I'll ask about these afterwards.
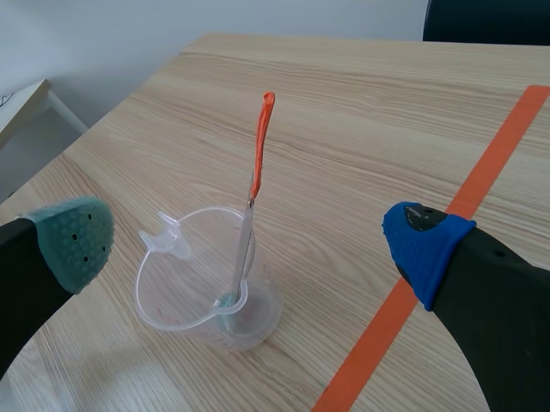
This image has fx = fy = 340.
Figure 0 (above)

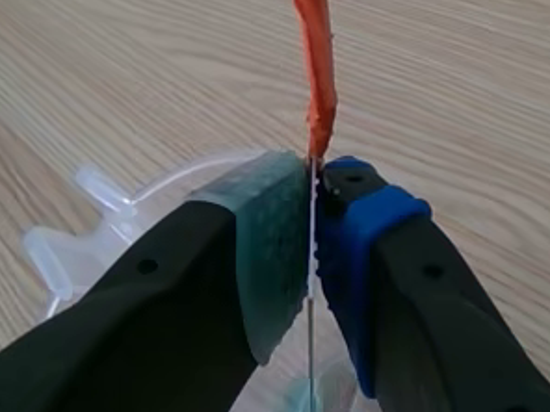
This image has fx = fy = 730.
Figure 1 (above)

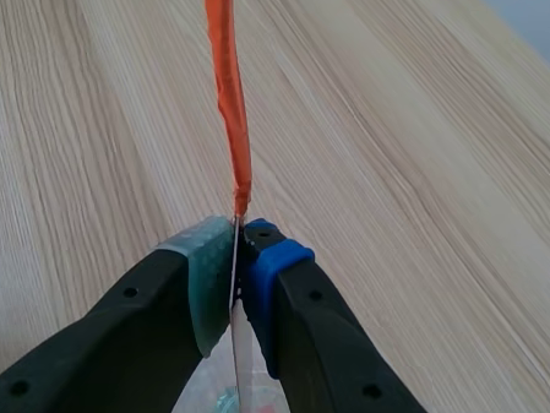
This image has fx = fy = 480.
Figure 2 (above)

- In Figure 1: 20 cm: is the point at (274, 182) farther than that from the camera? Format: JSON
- {"value": false}
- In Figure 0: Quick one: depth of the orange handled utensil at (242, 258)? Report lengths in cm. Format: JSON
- {"value_cm": 22.0}
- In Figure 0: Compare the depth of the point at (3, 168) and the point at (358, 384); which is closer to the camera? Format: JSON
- {"value": "point at (358, 384)"}
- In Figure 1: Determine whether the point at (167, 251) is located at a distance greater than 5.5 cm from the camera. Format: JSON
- {"value": true}
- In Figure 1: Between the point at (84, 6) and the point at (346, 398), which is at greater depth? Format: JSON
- {"value": "point at (84, 6)"}
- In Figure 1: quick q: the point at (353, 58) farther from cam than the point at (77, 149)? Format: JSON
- {"value": false}
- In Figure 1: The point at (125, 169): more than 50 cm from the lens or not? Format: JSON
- {"value": false}
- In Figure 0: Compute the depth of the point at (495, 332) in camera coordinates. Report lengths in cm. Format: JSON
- {"value_cm": 7.3}
